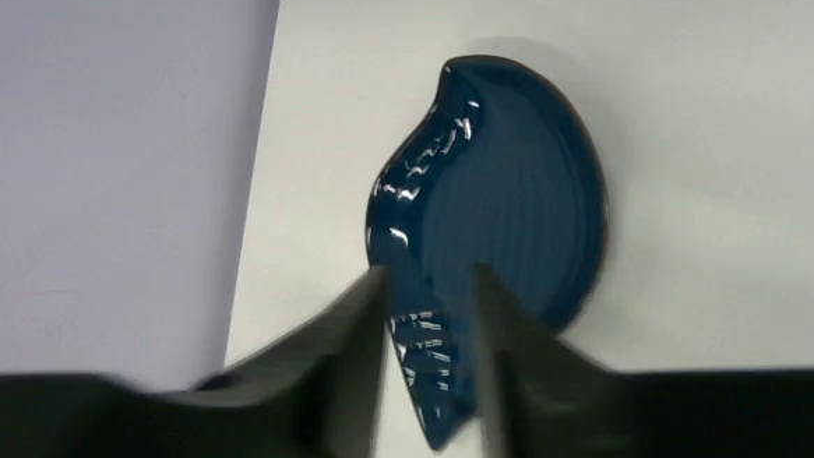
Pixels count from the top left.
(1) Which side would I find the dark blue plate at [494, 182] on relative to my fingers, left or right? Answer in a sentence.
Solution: In the photo, the dark blue plate at [494, 182] is found to the right of the gripper.
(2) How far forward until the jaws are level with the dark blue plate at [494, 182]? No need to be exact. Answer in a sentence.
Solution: For the fingertips to be even with the dark blue plate at [494, 182], the arm must advance 11 cm.
